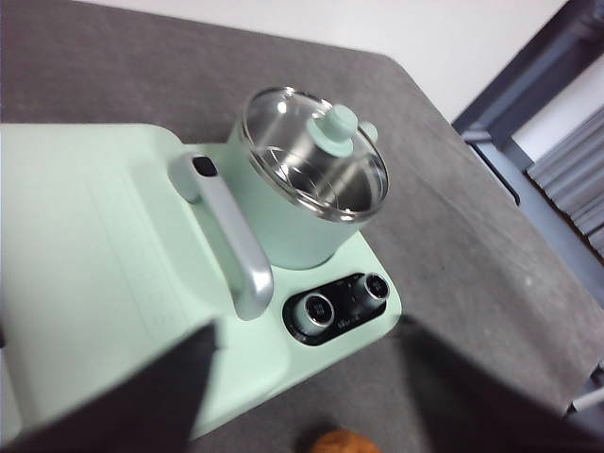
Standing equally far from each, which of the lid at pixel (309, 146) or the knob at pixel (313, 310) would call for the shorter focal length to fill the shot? the lid
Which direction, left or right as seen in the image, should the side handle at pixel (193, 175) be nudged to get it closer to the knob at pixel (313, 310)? right
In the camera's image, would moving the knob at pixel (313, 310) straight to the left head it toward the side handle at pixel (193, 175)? yes
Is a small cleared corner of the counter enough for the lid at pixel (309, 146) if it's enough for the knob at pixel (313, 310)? no
